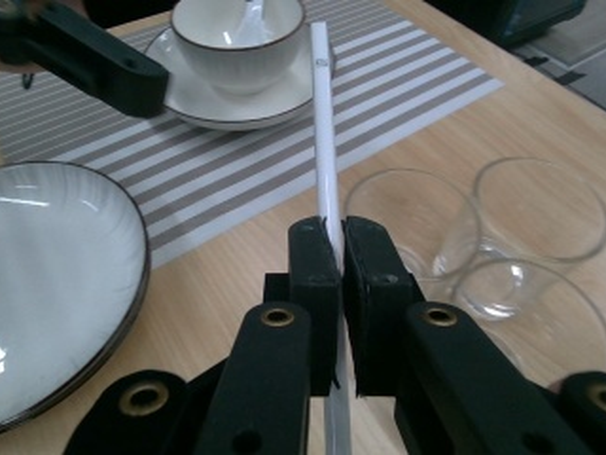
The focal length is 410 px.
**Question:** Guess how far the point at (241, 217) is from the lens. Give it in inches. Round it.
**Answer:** about 13 inches

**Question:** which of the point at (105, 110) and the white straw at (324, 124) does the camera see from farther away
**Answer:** the point at (105, 110)

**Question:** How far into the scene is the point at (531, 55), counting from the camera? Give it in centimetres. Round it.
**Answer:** about 163 centimetres

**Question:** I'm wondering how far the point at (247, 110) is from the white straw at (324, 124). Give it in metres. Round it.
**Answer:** about 0.27 metres

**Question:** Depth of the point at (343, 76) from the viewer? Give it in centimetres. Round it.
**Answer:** about 43 centimetres

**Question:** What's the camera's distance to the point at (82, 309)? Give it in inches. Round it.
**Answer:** about 10 inches

